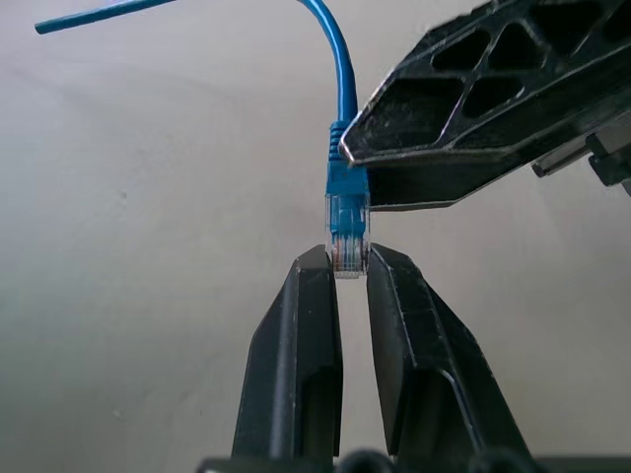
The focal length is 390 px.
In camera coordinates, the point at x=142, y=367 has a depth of 100 mm.
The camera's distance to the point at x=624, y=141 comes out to 77 mm.
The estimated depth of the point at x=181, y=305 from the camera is 115 mm.
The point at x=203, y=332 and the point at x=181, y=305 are 12 mm apart.
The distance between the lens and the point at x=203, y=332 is 110 mm.
